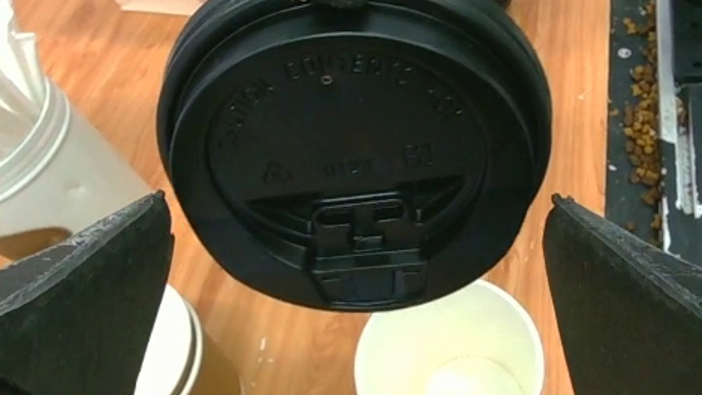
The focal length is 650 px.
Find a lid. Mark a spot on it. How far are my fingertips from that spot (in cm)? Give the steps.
Where the fingertips would meet: pixel (357, 209), depth ≈ 14.9 cm
Lid: pixel (353, 120), depth ≈ 12.9 cm
Forward = object depth - fingertip depth = 12.9 - 14.9 = -2.0 cm
Right of the fingertips ≈ 0.0 cm
Down from the fingertips ≈ -2.0 cm
Total distance = √(forward² + right² + down²) = √((-2.0)² + 0.0² + (-2.0)²) = 2.8 cm
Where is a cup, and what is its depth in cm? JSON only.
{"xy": [451, 359], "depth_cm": 38.0}
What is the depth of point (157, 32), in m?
0.68
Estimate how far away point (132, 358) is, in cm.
12.1
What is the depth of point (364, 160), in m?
0.14
